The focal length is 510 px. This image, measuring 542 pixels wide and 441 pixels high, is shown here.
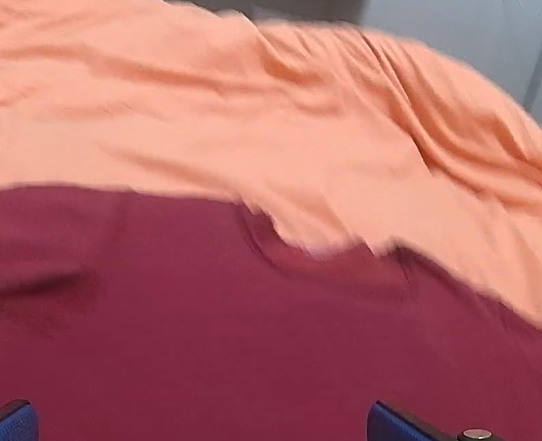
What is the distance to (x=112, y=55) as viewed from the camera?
0.746m

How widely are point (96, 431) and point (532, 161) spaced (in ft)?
2.566

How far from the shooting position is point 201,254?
0.371 meters

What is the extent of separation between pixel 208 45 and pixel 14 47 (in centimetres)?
32.4

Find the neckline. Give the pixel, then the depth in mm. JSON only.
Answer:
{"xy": [316, 267], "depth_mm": 400}

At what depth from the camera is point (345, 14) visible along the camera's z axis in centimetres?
169.2

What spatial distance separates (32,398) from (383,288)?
273 millimetres

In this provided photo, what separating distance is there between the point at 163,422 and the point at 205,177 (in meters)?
0.287

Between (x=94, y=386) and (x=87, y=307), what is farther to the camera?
(x=87, y=307)

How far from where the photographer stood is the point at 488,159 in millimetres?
768

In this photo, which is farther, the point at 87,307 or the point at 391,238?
the point at 391,238

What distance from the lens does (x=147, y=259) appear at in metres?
0.351

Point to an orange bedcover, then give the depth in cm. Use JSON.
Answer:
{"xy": [61, 98], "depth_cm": 59.6}

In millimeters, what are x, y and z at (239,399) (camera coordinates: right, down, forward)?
(-16, 94, 259)

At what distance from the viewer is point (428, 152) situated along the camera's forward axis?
0.778 metres

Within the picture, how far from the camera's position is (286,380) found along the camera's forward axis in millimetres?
278

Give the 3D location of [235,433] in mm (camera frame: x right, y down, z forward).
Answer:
(-16, 106, 240)

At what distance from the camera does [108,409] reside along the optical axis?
9.17 inches

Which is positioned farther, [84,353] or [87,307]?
[87,307]
